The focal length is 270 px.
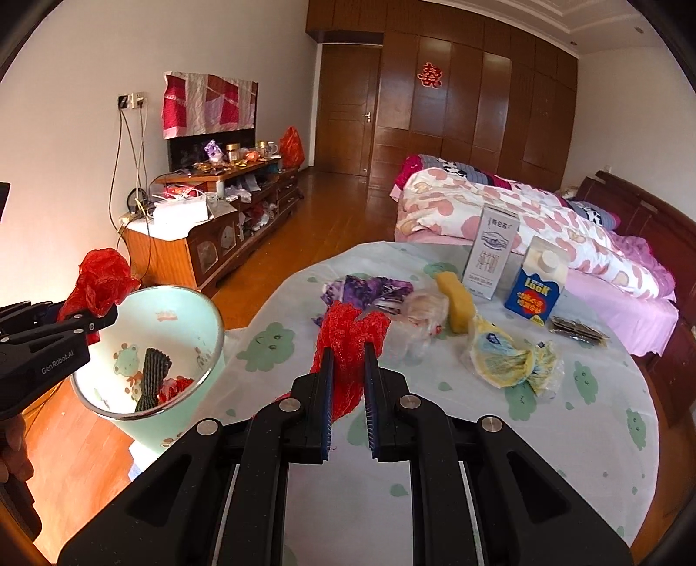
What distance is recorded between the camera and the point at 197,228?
3.358 feet

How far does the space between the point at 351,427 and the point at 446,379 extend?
0.357ft

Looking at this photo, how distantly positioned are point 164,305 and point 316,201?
7.989ft

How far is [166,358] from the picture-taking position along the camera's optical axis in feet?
1.119

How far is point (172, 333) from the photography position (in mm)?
364

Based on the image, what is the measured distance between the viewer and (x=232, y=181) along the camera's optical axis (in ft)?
4.662

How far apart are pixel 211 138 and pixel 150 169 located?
43.6 cm

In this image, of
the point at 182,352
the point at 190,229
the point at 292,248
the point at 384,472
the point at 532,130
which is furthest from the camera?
the point at 532,130

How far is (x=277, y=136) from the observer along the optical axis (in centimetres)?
261.0

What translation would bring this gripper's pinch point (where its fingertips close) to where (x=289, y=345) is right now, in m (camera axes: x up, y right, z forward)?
(-0.022, -0.055, 0.128)

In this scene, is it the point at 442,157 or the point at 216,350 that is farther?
the point at 442,157

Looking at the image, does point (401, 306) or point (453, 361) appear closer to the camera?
point (453, 361)

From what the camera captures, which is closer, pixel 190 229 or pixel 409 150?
pixel 190 229

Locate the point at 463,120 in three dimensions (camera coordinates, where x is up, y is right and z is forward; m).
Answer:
(2.009, 1.451, 2.595)

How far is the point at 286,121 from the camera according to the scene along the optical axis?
2.697 m

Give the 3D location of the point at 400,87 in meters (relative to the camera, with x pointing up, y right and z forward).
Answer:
(2.396, 0.682, 2.552)

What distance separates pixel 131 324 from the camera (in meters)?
0.313

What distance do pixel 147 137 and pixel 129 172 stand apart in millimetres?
211

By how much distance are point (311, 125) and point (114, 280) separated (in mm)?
4139

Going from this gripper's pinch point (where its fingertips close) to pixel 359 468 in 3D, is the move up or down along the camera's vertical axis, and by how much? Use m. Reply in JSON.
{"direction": "down", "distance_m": 0.098}

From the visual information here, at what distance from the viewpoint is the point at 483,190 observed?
1.278 meters

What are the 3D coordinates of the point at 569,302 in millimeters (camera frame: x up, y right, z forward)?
(-30, 407, 359)

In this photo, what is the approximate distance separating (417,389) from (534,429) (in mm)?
134

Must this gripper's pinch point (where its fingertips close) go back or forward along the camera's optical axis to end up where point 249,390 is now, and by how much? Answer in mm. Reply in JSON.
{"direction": "forward", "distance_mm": 78}

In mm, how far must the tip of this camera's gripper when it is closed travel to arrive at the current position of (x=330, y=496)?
110

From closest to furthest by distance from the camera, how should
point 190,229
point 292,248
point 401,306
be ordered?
point 401,306, point 190,229, point 292,248

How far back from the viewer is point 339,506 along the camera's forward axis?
138 mm
